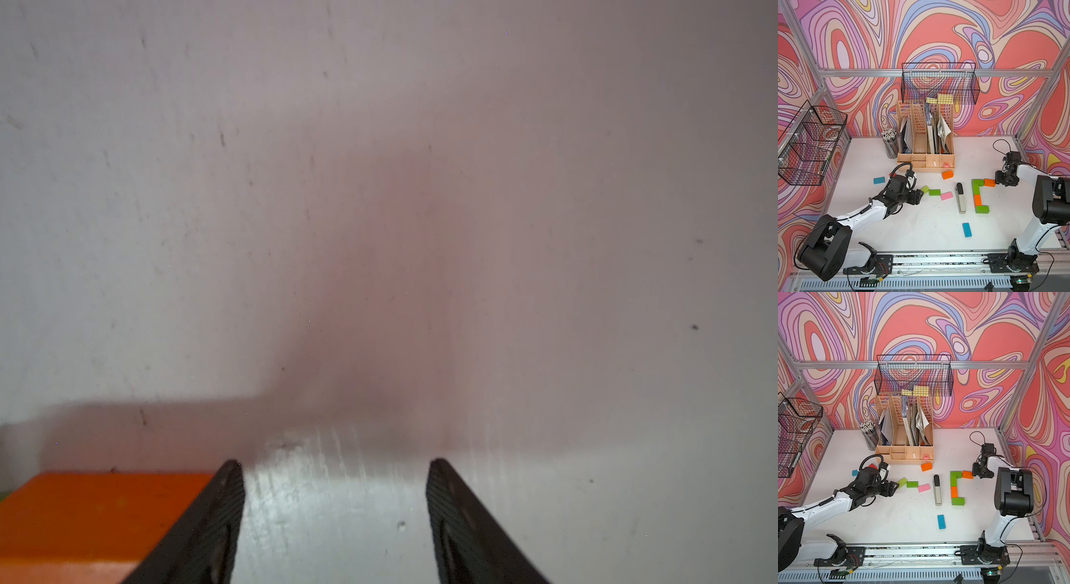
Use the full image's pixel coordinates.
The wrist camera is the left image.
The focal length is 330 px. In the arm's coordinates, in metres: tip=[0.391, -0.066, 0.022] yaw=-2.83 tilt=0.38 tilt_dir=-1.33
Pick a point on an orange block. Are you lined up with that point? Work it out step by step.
Orange block: pixel (75, 520)
Spot straight below the gripper: (342, 455)
Offset right in the picture ≈ -0.071 m
Offset up in the picture ≈ -0.005 m
Picture right, in the arm's axes = (cos(yaw), sin(yaw)) = (cos(-2.83), sin(-2.83)) = (-0.952, -0.307)
Picture up, in the arm's axes = (-sin(yaw), cos(yaw)) = (0.307, -0.952)
Move = offset right · picture right + offset up · picture up = -0.071 · (-0.952, -0.307) + (-0.005) · (0.307, -0.952) = (0.066, 0.027) m
Target = tip + move = (0.391, -0.066) + (0.066, 0.027) = (0.457, -0.039) m
Length of the move = √(0.066² + 0.027²) = 0.071 m
Lined up (within 0.02 m)? 0.071 ≥ 0.02, so no
